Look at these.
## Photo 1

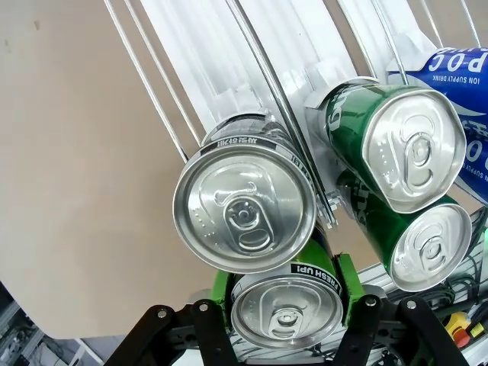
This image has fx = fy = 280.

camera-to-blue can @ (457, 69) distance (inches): 4.2
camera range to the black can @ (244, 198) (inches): 3.9
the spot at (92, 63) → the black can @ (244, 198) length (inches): 8.8
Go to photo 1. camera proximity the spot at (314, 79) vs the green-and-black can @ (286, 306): green-and-black can @ (286, 306)
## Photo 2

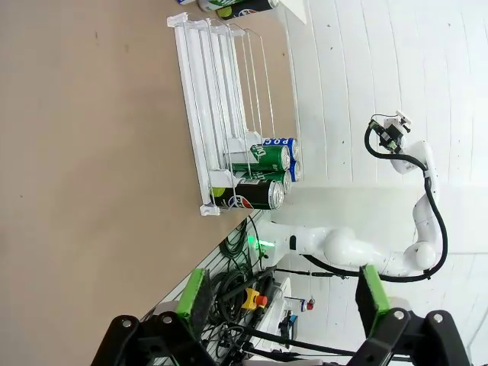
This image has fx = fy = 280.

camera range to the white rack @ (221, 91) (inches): 22.7
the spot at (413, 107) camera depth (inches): 61.4
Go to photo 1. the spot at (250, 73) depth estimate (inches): 8.3
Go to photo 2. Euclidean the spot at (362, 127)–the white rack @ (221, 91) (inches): 59.4
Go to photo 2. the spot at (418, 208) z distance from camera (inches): 35.1
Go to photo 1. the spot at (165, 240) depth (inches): 11.1
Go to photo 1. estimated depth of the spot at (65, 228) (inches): 11.3
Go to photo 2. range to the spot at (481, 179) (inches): 56.7
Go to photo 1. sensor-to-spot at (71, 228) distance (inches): 11.3
